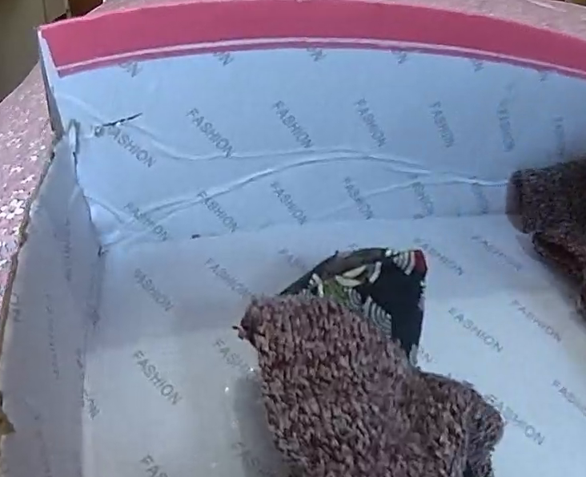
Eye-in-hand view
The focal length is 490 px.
Comparing the mottled purple knit sock at (x=363, y=430) with the dark patterned cloth at (x=376, y=287), the object at greater depth is the dark patterned cloth.
The segment joining the mottled purple knit sock at (x=363, y=430) and the dark patterned cloth at (x=376, y=287) has a length of 0.04m.
Seen from the camera, the surface at (x=72, y=276) lies at a depth of 0.14m.
The surface at (x=309, y=317) sits 0.11m from the camera.
Going straight from the surface at (x=460, y=265) to the surface at (x=72, y=276) covers 0.13m.
Of the surface at (x=4, y=357) and the surface at (x=460, y=265), the one nearer the lens is the surface at (x=4, y=357).
The camera sees the surface at (x=166, y=46) at a depth of 0.13m.
The segment joining the surface at (x=166, y=46) and the surface at (x=309, y=317) has a length of 0.08m.
